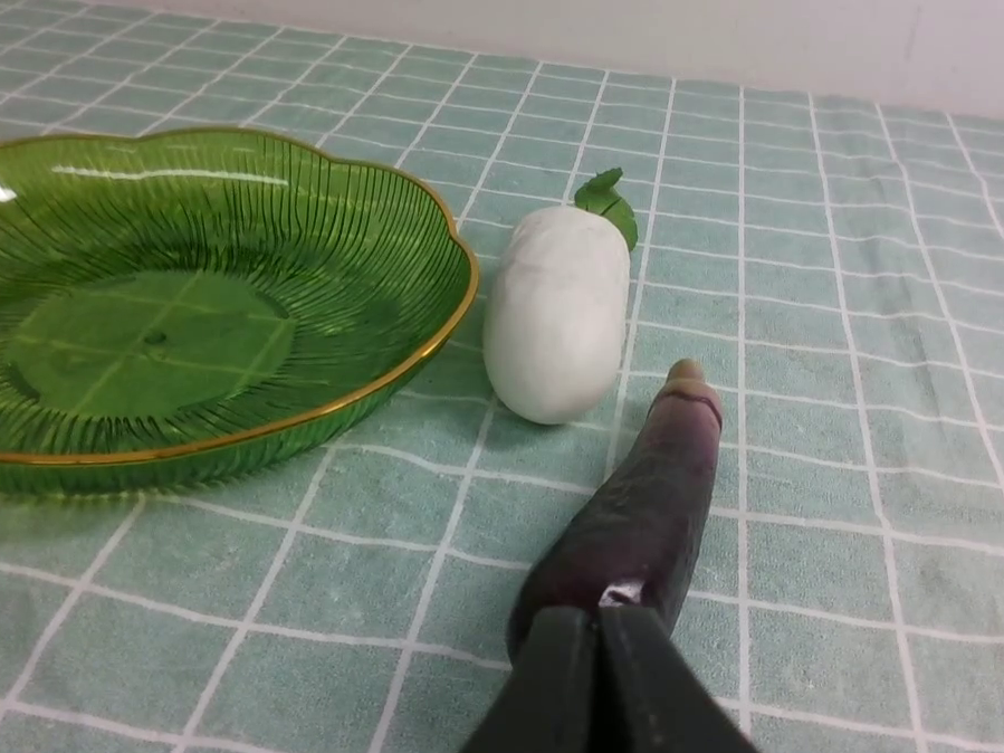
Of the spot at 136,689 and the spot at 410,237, the spot at 136,689 is lower.
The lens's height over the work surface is 0.227 m.
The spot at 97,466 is 0.032 m above the work surface.
